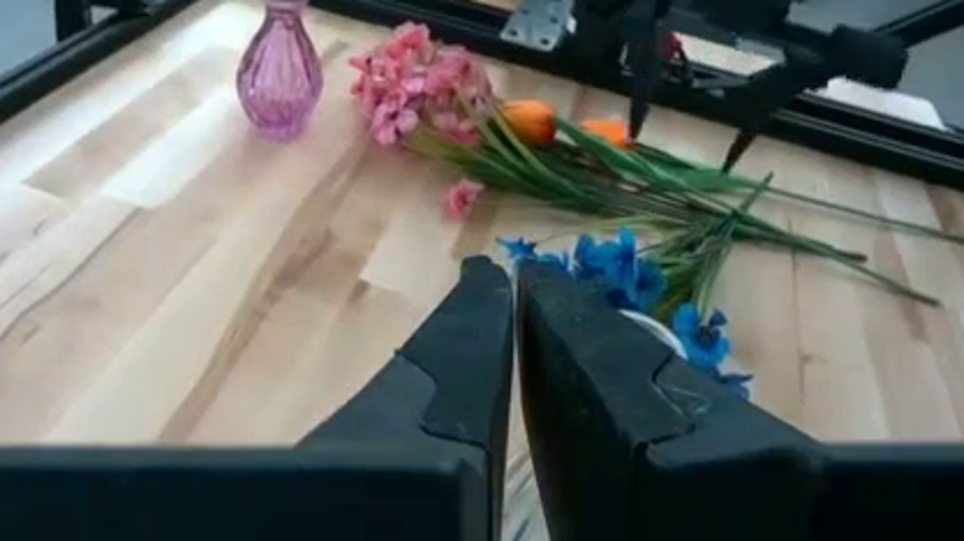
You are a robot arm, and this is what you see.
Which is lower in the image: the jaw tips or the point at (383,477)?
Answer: the point at (383,477)
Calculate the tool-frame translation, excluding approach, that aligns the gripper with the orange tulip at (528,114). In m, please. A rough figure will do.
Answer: 0.05 m to the right, 0.10 m down
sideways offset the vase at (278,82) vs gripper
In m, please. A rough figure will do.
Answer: 0.13 m to the left
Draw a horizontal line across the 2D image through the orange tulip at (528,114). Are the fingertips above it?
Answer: no
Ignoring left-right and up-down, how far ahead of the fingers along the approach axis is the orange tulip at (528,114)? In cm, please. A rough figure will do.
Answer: 43 cm
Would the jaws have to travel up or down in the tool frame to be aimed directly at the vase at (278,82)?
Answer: down
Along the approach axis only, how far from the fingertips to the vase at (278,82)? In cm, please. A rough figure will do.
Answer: 41 cm
